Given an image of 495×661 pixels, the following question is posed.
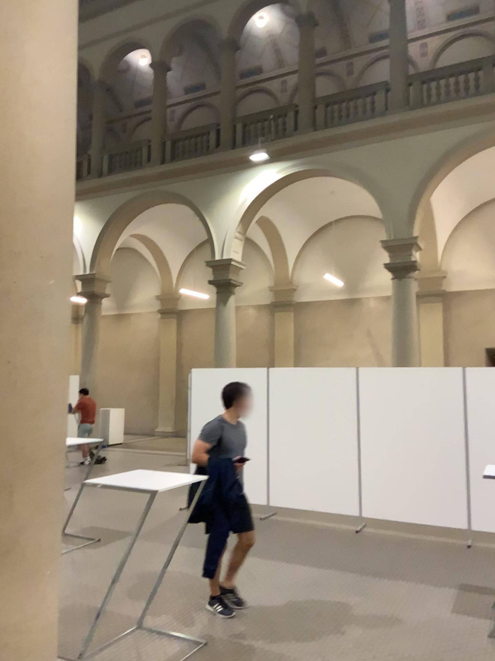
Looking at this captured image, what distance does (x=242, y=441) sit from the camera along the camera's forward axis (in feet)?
13.9

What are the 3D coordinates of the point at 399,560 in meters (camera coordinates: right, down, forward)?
(1.39, 2.15, 4.98)

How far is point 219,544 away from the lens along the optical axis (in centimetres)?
402

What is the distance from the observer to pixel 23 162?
8.25 ft

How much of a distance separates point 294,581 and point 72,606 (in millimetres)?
1781

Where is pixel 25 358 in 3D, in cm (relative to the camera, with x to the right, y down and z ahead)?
(-98, 16, 244)

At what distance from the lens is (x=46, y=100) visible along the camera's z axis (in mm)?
2602

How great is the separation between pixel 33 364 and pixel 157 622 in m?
2.42

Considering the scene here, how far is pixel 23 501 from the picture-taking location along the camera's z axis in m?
2.38

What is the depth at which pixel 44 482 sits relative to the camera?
2453 mm

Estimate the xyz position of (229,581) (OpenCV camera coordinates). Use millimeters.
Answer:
(-129, 1948, 4141)

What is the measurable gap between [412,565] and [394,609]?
2.76 ft

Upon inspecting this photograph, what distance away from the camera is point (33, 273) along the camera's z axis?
2.49 meters

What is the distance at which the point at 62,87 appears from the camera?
265 cm

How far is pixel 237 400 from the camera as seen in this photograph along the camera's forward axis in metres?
4.22
